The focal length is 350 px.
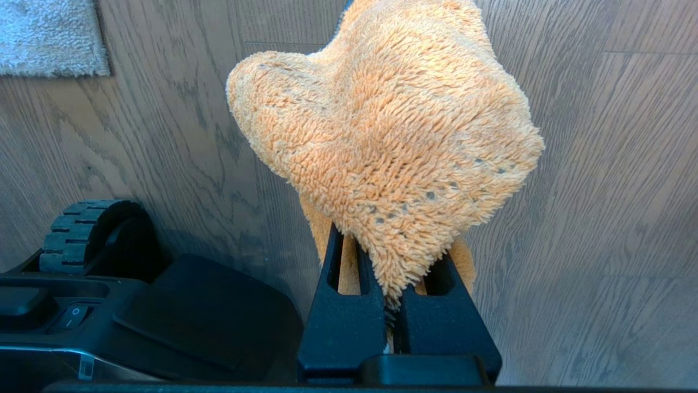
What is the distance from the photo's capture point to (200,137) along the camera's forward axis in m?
0.396

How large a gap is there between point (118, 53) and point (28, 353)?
0.934 feet

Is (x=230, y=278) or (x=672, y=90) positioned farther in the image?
(x=230, y=278)

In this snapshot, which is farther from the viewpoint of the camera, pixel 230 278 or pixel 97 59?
pixel 230 278

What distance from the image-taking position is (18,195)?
471 mm

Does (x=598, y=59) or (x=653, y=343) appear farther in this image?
(x=653, y=343)

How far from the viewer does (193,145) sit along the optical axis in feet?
1.318

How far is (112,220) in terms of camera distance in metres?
0.404

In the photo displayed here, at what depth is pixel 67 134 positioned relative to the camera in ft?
1.358

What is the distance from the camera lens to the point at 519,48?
286 mm

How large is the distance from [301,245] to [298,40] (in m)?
0.243

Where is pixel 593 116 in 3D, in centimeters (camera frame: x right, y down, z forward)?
(21.0, -7.1, 30.2)

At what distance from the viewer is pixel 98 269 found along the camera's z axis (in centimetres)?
37.6

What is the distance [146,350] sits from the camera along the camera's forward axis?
1.009ft

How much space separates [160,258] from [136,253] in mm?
52

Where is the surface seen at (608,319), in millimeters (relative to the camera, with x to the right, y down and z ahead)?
(300, 141, 404)

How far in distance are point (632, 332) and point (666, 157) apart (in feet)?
0.735

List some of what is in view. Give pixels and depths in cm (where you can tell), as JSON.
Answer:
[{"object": "cloth", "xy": [387, 126]}, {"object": "floor", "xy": [600, 218], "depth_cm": 34.6}]
